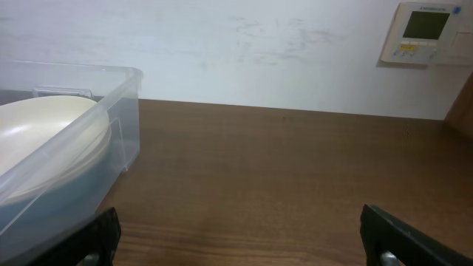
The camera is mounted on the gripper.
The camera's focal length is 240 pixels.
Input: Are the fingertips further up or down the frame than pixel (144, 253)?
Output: up
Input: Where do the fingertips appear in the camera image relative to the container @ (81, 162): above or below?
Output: below
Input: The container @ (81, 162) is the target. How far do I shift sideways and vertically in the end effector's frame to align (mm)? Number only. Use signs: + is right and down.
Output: -163, 63
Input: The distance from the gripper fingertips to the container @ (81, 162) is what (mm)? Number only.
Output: 226
